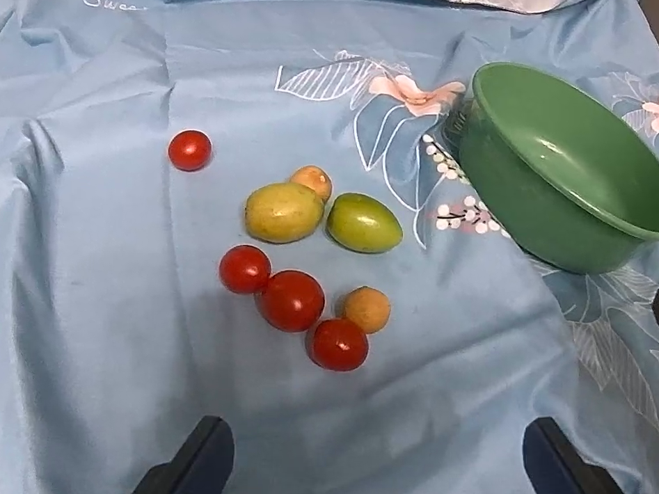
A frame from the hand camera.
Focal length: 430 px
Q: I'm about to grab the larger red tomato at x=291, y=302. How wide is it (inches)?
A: 1 inch.
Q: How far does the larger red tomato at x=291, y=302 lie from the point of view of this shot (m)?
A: 0.20 metres.
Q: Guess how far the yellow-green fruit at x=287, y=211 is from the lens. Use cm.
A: 22 centimetres.
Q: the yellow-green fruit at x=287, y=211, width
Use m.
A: 0.04 metres.
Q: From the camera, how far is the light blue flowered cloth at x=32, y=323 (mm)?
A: 154 millimetres.
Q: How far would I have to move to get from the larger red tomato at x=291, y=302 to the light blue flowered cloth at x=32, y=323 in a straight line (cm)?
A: 13 centimetres.
